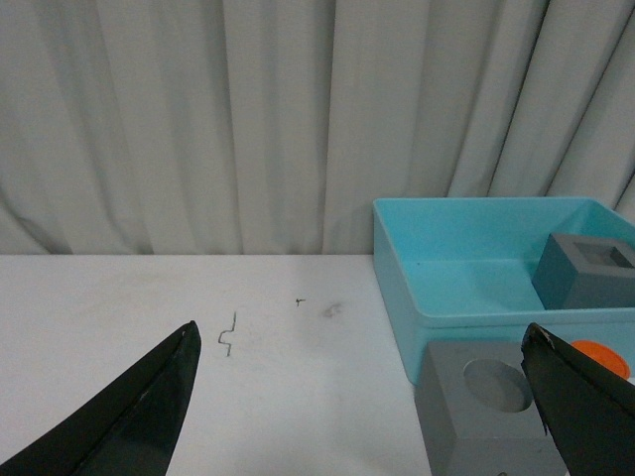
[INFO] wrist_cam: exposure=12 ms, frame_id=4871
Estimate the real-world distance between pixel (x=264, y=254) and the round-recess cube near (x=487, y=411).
38.9 cm.
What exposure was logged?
12 ms
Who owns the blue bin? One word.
Unknown
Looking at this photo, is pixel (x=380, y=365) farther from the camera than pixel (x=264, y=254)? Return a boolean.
False
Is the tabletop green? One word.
No
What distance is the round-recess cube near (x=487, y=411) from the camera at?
28.4 cm.
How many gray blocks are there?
Two gray blocks
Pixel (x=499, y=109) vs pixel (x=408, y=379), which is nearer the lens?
Pixel (x=408, y=379).
